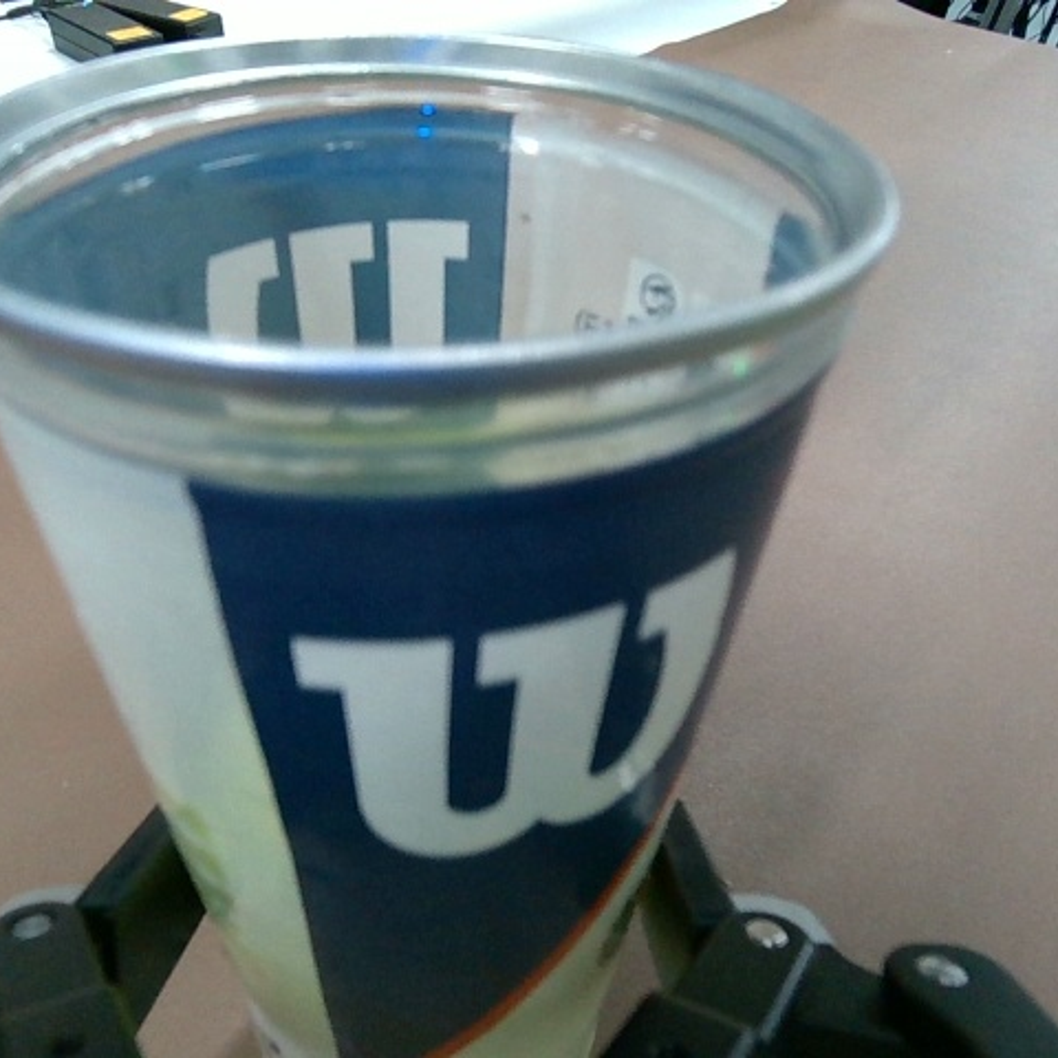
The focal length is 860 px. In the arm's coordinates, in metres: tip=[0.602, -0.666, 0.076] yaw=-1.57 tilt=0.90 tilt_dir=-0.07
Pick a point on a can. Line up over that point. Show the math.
Can: at (430, 552)
Going straight down, the gripper lands at: (418, 997)
Error right in the picture ~ -0.001 m
Error up in the picture ~ -0.023 m (as if seen from straight overhead; perspective puts the point's pixel above the landing spot)
Picture right, in the arm's axes = (cos(yaw), sin(yaw)) = (cos(-1.57), sin(-1.57)) = (0.001, -1.000)
Picture up, in the arm's axes = (-sin(yaw), cos(yaw)) = (1.000, 0.001)
Move = error right * picture right + error up * picture up = -0.001 * (0.001, -1.000) + (-0.023) * (1.000, 0.001) = (-0.023, 0.001) m
Target = tip + move = (0.602, -0.666) + (-0.023, 0.001) = (0.579, -0.665) m
Distance to move = sqrt((-0.023)**2 + 0.001**2) = 0.023 m
Already lined up (within 0.02 m)? 0.023 >= 0.02, so no
